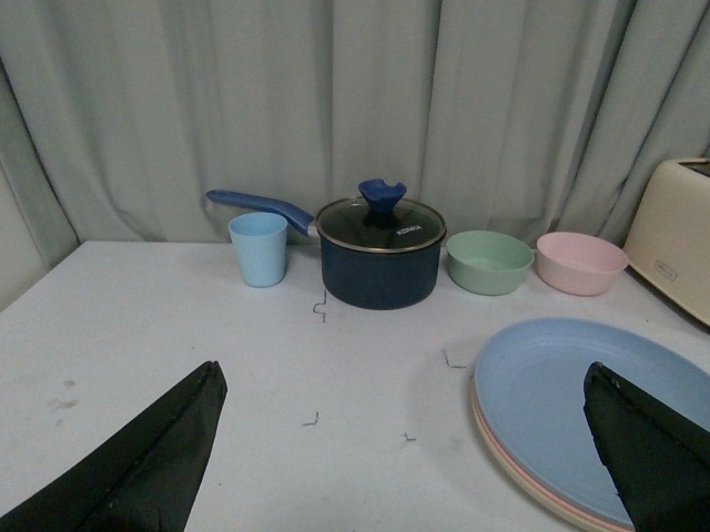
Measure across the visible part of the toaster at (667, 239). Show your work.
Physical span ≈ 18.2 cm
Opposite edges: (667, 161), (667, 295)
Apparent span = 295 − 161 = 134 px
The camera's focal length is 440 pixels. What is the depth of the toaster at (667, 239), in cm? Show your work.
Depth = focal length × physical span / apparent span = 440 × 18.2 / 134 = 59.8 cm
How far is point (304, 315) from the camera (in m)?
0.550
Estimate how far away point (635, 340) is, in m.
0.458
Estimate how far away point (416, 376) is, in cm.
46.0
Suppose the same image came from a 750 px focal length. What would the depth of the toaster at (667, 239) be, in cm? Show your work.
Depth = focal length × physical span / apparent span = 750 × 18.2 / 134 = 101.9 cm
